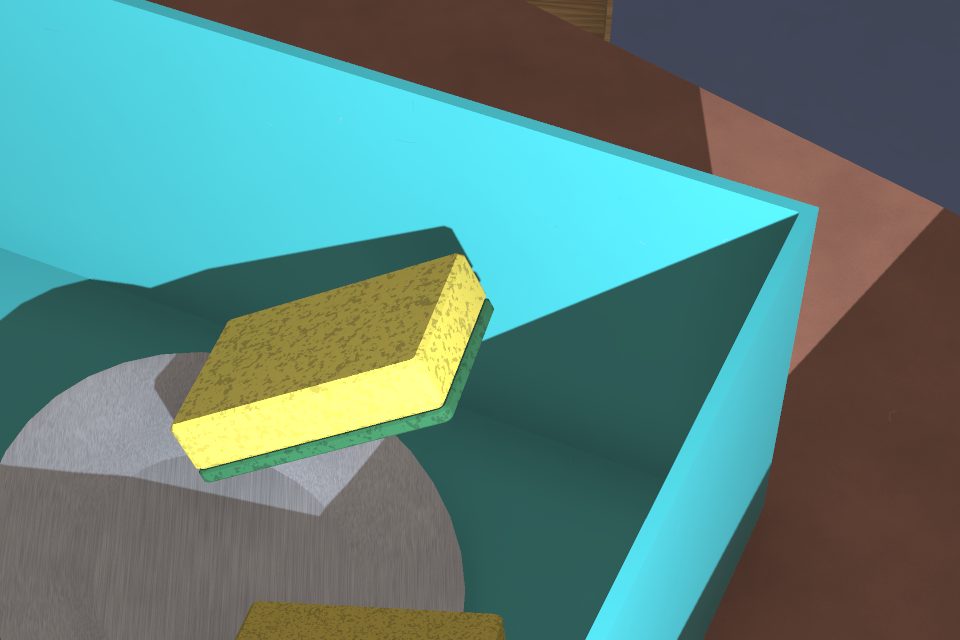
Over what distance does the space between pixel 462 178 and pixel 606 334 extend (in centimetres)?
8.6

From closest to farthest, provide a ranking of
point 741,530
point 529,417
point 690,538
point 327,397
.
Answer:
point 690,538, point 327,397, point 741,530, point 529,417

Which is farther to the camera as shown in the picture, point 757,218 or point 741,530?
point 741,530

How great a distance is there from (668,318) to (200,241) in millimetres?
214

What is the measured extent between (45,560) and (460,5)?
0.432 meters

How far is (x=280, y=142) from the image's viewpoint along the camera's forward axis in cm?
86.5

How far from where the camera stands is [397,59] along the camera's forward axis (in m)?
1.096

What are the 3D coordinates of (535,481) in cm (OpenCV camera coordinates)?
(2.3, 6.7, 90.3)

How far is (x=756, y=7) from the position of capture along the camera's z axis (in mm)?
2508

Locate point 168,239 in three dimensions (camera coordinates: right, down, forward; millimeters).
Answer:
(-134, -35, 936)

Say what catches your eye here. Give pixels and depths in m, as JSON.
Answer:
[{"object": "sponge", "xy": [335, 369], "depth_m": 0.794}]

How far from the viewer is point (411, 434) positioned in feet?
3.015

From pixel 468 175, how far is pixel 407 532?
0.479 ft

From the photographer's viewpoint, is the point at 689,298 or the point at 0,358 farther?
the point at 0,358

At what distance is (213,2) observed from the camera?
3.690ft

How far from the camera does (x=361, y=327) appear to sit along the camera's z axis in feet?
2.664

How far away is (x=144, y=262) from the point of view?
954mm

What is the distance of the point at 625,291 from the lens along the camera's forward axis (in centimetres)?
84.0
